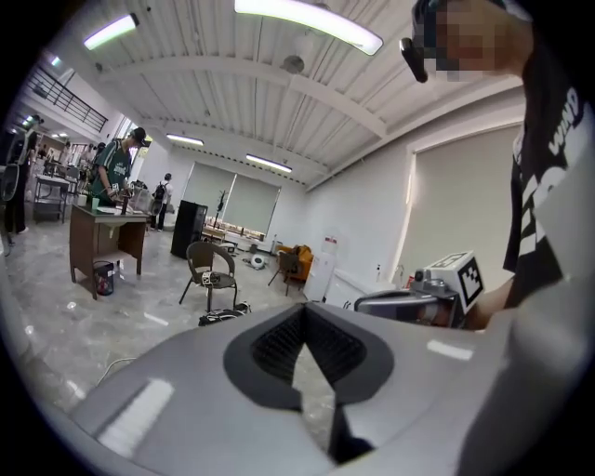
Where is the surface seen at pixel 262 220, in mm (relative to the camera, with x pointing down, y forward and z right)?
(-496, 4169, -1158)

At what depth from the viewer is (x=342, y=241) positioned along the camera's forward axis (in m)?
2.32

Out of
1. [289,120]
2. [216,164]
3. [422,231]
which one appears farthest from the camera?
[216,164]

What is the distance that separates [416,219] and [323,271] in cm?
153.0

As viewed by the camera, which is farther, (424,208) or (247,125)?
(247,125)

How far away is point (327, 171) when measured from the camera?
3243mm

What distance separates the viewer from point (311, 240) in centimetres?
353.6

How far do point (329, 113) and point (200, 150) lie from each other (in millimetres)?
4050

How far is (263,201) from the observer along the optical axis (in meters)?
4.11

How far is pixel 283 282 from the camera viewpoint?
106.33 inches

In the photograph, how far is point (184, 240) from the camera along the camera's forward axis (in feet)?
6.74

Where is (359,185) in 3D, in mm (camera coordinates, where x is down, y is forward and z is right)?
(-897, 2242, 1022)

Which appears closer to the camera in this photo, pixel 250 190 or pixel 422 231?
pixel 422 231

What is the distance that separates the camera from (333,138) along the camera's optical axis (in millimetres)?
2180

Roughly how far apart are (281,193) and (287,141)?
180.6 centimetres

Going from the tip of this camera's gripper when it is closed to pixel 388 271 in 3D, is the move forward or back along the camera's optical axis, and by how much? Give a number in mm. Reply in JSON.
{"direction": "forward", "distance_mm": 1249}

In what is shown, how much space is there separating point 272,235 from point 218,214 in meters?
1.80

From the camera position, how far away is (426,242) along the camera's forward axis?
3.721 feet

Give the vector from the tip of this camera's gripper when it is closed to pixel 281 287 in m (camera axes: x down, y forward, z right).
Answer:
(0.858, 2.292, -0.352)

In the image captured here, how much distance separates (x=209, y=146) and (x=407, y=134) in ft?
15.11

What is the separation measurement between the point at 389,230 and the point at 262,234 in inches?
138.28

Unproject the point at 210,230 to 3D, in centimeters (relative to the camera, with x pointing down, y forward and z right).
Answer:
(-19.3, 352.5, -252.3)

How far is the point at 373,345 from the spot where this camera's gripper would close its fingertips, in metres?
0.06

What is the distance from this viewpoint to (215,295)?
1506 mm

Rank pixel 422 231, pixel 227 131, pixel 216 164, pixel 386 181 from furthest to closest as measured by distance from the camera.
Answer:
pixel 216 164
pixel 227 131
pixel 386 181
pixel 422 231

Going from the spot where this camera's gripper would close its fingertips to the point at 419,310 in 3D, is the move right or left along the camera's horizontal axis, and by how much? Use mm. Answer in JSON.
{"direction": "right", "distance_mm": 139}

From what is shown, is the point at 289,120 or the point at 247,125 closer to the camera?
the point at 289,120
